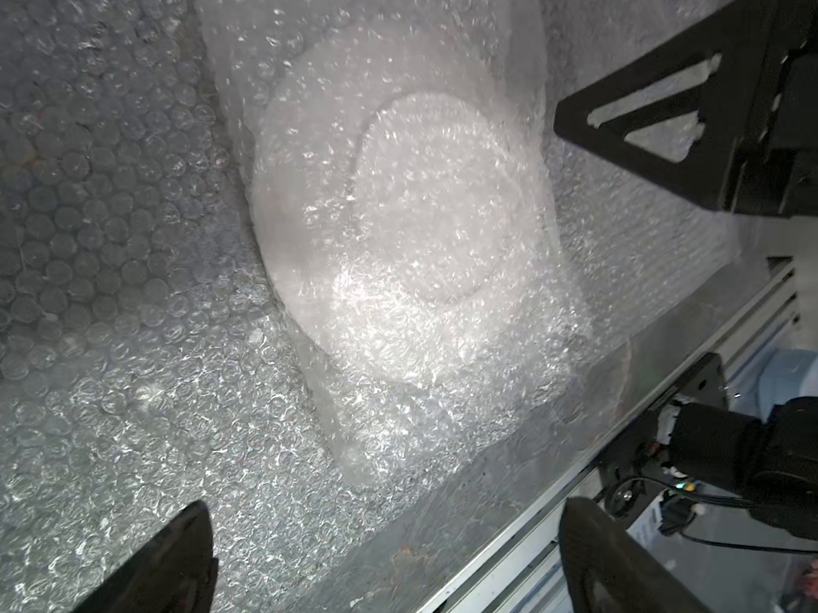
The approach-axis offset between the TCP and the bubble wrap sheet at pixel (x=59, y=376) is 7 cm.
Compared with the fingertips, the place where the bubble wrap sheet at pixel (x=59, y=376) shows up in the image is higher.
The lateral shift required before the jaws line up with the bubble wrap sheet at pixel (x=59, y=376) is 14 cm left.
